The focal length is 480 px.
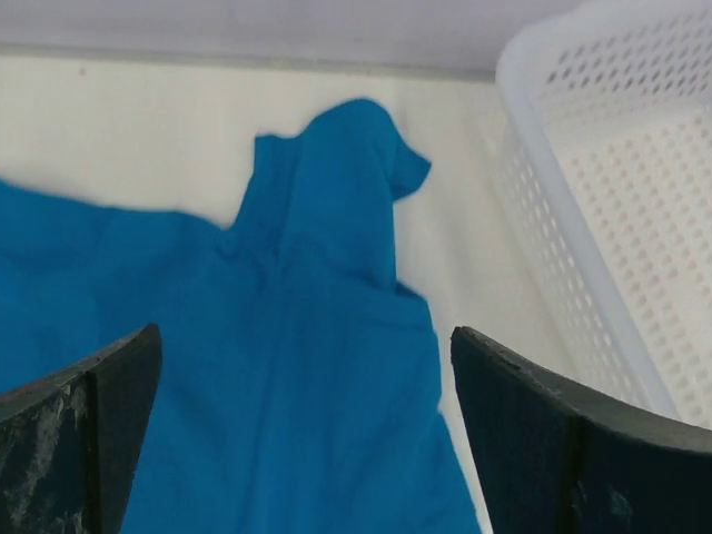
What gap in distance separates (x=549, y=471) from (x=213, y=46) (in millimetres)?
330

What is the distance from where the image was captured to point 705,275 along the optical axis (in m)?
0.35

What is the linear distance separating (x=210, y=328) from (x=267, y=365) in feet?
0.13

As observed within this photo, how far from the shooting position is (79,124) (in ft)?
0.98

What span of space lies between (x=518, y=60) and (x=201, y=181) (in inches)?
7.72

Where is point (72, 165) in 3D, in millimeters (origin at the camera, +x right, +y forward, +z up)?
(-180, 291, 65)

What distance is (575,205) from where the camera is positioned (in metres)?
0.24

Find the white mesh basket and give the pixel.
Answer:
[670,223]

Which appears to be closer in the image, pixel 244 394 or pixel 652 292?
pixel 244 394

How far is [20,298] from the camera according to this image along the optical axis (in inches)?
10.50

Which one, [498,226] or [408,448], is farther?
[498,226]

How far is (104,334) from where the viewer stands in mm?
271

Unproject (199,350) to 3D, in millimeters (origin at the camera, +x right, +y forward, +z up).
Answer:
(-93, 278, -50)

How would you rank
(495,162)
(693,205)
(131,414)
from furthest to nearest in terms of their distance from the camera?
1. (693,205)
2. (495,162)
3. (131,414)

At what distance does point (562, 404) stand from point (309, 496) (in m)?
0.22

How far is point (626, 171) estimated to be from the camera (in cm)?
35.7

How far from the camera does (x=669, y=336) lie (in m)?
0.33

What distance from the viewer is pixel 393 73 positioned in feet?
1.14
